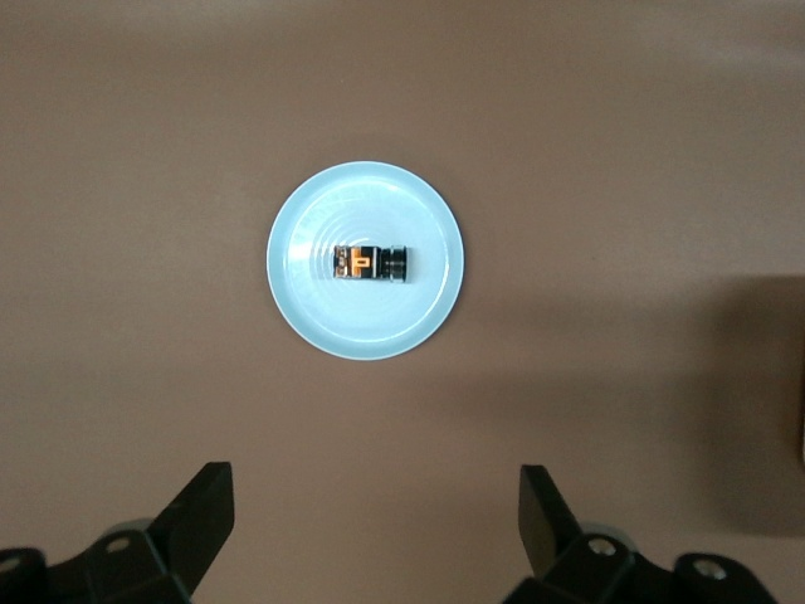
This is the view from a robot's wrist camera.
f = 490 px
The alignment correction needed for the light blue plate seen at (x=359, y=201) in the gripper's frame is 0.04 metres left and 0.14 metres up.
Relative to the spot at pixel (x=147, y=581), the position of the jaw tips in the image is higher.
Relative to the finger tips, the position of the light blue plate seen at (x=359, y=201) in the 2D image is higher.
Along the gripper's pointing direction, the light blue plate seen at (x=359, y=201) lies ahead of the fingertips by 0.32 metres.
